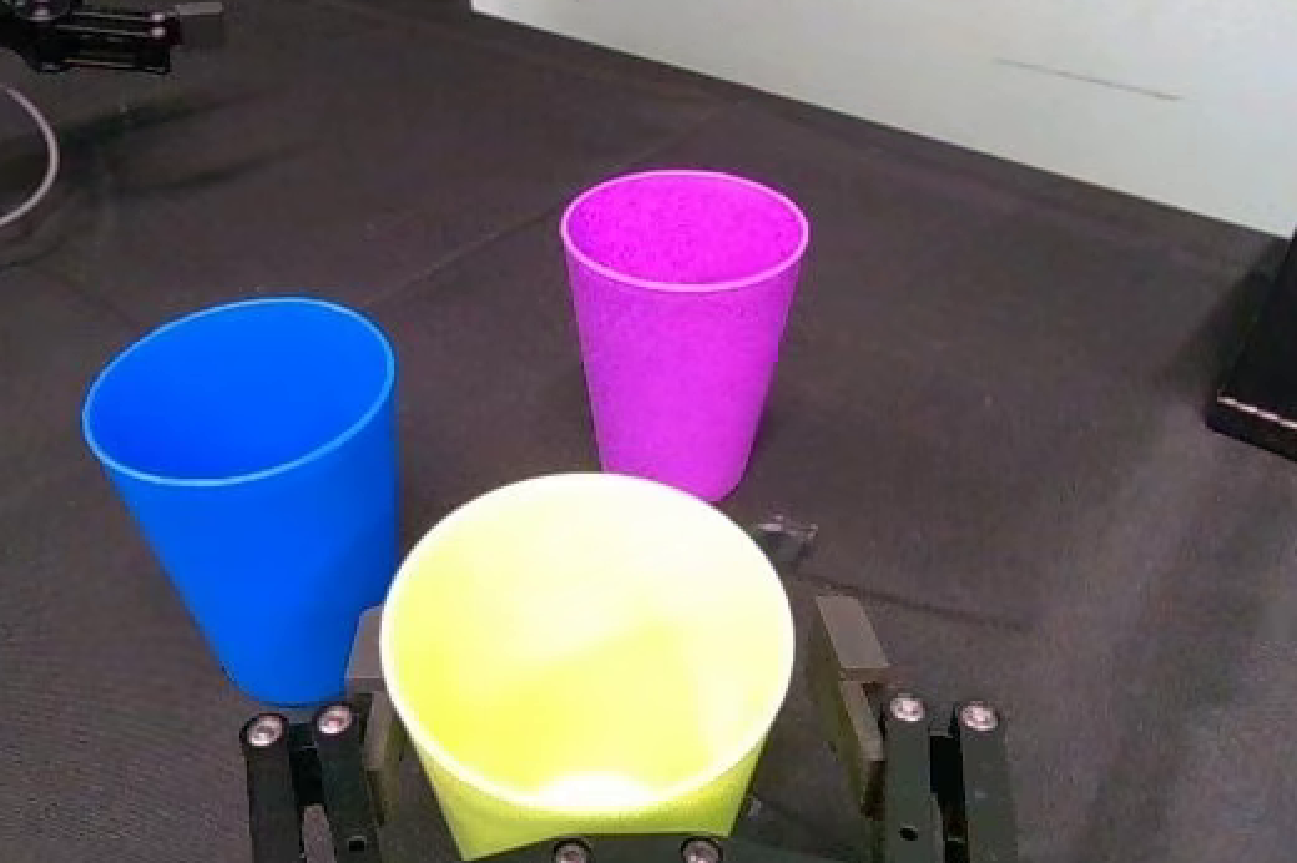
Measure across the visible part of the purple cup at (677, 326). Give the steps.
True size ≈ 5.5 cm
Edges: (571, 299), (777, 352)
Size in the image = sqrt((777 - 571)^2 + (352 - 299)^2) = 213 px
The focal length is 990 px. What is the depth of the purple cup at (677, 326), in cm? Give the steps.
Distance = focal length * true size / size in the image = 990 * 5.5 / 213 = 25.6 cm
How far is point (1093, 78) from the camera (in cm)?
66.2
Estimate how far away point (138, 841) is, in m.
0.208
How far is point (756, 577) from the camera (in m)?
0.166
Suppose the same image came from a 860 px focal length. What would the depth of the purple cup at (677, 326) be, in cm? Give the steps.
Distance = focal length * true size / size in the image = 860 * 5.5 / 213 = 22.2 cm
